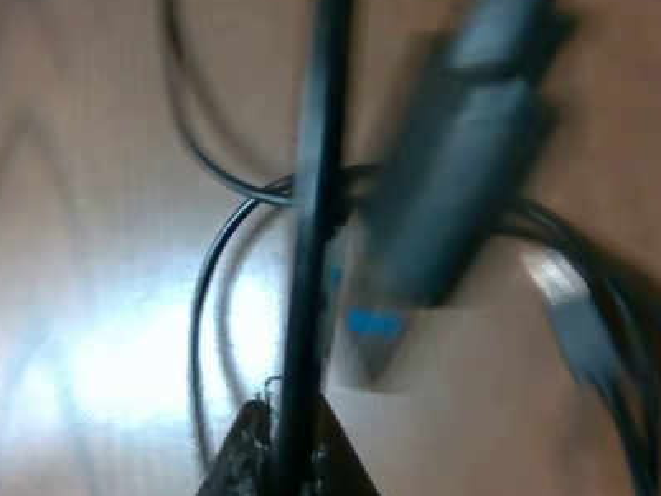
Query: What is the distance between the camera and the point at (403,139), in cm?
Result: 19.7
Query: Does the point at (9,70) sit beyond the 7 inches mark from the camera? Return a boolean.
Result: true
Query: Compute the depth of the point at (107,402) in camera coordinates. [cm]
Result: 22.8
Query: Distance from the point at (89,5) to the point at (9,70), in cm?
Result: 6.1
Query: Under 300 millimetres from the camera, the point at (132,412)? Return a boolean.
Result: true
